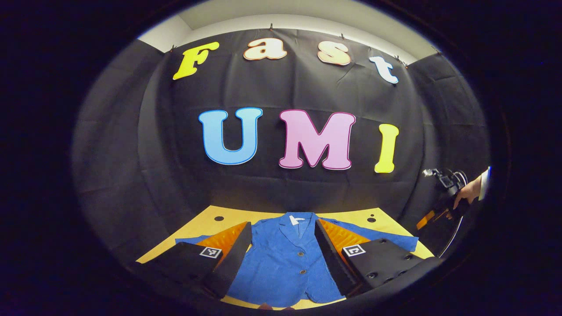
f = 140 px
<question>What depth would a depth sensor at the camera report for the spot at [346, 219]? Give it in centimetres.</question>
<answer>65.9 cm</answer>
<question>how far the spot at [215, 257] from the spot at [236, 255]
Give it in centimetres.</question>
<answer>3.2 cm</answer>
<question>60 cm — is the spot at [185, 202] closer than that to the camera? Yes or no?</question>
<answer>no</answer>
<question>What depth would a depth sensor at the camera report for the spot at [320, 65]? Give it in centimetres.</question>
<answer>55.8 cm</answer>
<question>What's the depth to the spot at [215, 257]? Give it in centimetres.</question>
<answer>6.1 cm</answer>
